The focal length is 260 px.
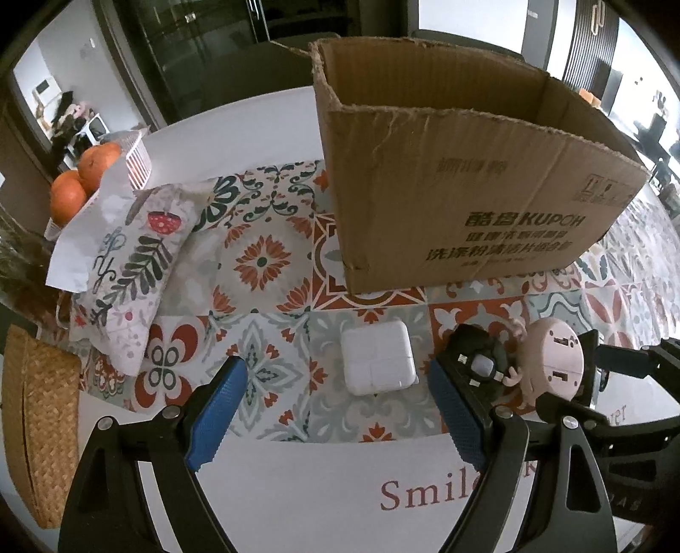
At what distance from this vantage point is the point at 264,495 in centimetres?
14.3

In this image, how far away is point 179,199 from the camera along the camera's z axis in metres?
0.227

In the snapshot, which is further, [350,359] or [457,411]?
[350,359]

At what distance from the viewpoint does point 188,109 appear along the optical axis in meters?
1.144

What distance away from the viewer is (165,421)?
2.51 inches

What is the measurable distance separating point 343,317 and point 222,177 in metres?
0.250

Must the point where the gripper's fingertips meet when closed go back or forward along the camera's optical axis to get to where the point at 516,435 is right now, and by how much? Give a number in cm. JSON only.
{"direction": "back", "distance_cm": 7.5}

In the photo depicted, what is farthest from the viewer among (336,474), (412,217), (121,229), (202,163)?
(202,163)

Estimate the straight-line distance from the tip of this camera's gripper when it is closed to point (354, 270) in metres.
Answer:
0.060

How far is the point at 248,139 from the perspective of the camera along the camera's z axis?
334 millimetres

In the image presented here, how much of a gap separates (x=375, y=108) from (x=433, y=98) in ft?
0.556

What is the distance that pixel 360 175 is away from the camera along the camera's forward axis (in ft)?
0.310

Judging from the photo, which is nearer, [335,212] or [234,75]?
[335,212]

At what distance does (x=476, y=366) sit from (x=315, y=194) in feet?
0.715

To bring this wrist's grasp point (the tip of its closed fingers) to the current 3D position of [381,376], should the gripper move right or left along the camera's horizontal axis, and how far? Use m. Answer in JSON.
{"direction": "right", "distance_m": 0.027}

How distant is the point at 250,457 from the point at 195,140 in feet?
1.601

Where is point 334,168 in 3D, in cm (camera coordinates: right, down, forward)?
(-0.1, -4.7, 9.3)

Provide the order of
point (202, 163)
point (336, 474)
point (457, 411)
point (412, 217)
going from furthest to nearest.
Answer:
point (202, 163) → point (336, 474) → point (412, 217) → point (457, 411)

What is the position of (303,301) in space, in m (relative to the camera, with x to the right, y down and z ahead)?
(-0.027, 0.010, 0.208)

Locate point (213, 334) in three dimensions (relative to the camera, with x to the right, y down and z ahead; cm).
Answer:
(-10.5, 3.9, 20.3)

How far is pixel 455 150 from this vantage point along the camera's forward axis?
81mm

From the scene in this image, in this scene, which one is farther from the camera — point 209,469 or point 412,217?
point 209,469

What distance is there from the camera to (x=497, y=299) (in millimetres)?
192

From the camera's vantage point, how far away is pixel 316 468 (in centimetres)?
15.1

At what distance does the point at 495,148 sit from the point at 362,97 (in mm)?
151

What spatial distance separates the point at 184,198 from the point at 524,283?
1.135 ft

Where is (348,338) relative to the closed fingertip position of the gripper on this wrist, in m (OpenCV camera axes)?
(0.007, -0.003, 0.033)
